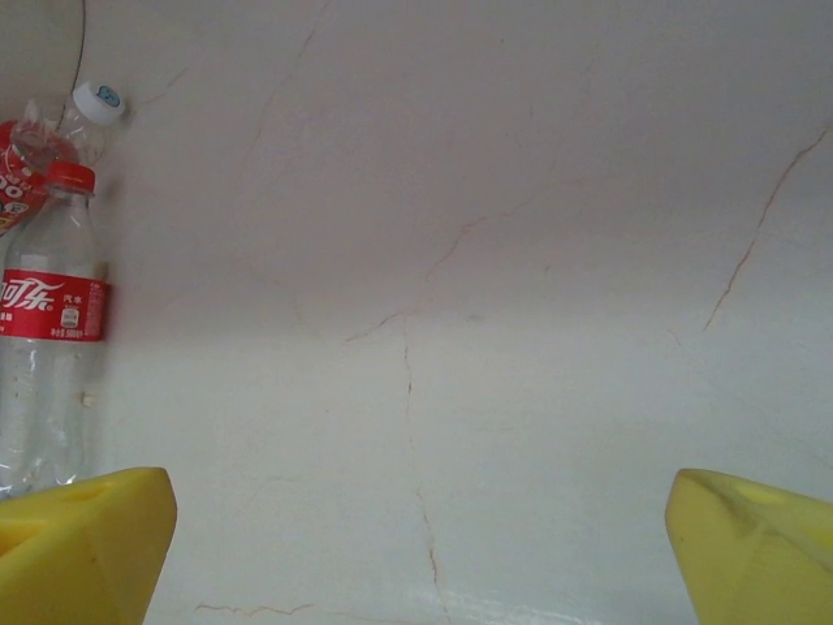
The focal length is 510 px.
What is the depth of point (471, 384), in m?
0.22
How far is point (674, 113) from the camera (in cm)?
18.5
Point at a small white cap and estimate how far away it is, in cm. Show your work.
Pixel: (96, 100)
Edges: (85, 114), (111, 89)
Span in the image = sqrt((111 - 85)**2 + (114 - 89)**2) = 36 px
Real span ~ 2.8 cm
Depth = focal length * real span / span in the image = 510 * 2.8 / 36 = 39.7 cm
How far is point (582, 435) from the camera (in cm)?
19.1
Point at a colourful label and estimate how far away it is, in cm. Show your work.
Pixel: (54, 306)
Edges: (48, 339), (56, 273)
Span in the image = sqrt((56 - 48)**2 + (339 - 273)**2) = 66 px
Real span ~ 4.5 cm
Depth = focal length * real span / span in the image = 510 * 4.5 / 66 = 34.8 cm
